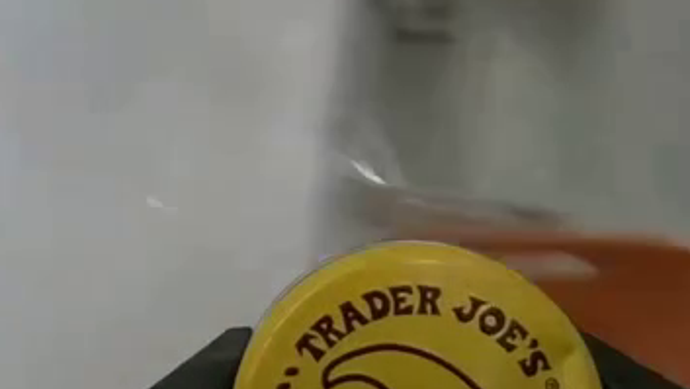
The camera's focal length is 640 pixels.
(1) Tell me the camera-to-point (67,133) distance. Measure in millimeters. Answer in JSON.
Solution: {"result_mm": 388}
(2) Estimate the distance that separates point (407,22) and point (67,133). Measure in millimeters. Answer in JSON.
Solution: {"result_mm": 222}
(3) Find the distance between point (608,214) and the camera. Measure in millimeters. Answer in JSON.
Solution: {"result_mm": 375}
